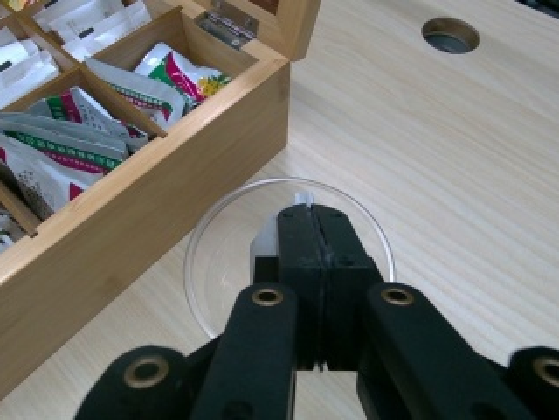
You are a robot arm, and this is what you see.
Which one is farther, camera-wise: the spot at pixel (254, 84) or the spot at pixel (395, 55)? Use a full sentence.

Looking at the spot at pixel (254, 84) and the spot at pixel (395, 55), the one further back is the spot at pixel (395, 55).

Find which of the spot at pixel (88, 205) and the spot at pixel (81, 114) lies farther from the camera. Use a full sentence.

Of the spot at pixel (88, 205) and the spot at pixel (81, 114), the one sitting further away is the spot at pixel (81, 114).

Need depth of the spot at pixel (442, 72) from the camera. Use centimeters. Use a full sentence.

The camera sees the spot at pixel (442, 72) at a depth of 31.0 cm.

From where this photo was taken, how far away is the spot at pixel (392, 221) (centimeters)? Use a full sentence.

The z-distance from the camera to the spot at pixel (392, 221) is 24.3 cm.

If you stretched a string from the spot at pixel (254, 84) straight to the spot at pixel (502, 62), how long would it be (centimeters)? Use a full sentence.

In the real scene, the spot at pixel (254, 84) and the spot at pixel (502, 62) are separated by 24.0 cm, point to point.

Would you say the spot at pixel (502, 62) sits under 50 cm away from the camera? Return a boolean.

True

